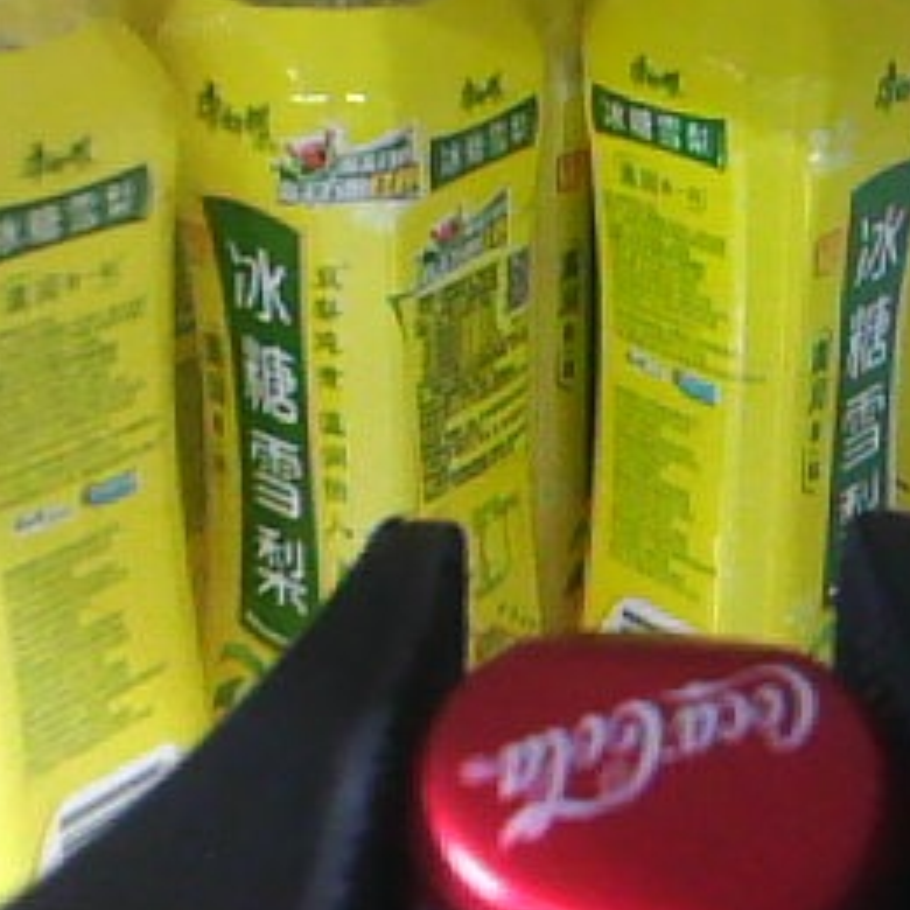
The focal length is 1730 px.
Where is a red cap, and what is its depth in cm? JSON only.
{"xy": [656, 813], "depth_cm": 9.1}
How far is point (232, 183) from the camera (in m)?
0.301
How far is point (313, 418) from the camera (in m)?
0.311
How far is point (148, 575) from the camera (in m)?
0.302
